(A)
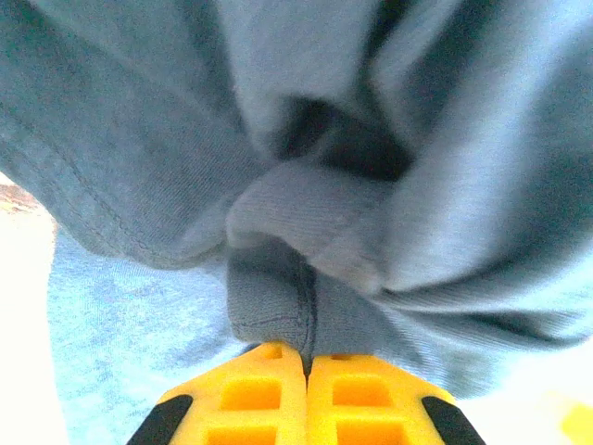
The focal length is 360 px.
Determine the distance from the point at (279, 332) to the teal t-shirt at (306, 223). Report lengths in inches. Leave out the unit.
1.1
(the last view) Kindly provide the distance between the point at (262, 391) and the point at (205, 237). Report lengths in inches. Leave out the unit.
1.7
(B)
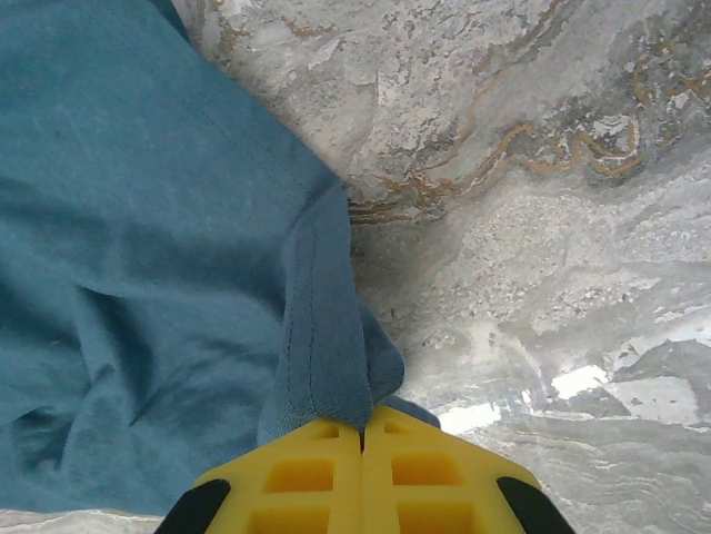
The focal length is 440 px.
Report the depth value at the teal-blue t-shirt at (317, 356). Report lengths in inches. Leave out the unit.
4.1
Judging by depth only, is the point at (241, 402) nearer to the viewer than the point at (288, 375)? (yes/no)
No.
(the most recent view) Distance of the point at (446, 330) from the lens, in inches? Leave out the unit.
6.8
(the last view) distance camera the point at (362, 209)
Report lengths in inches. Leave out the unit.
6.6
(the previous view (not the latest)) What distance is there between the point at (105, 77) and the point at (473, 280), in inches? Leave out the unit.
3.8
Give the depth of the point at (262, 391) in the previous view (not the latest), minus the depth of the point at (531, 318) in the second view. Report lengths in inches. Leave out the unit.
-3.8
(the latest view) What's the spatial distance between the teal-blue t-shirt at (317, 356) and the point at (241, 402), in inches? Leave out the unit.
3.7
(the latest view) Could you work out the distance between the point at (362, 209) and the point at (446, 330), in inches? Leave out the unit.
2.3
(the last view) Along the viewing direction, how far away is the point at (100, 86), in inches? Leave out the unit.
6.7
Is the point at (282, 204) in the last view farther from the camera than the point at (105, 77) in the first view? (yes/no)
Yes.
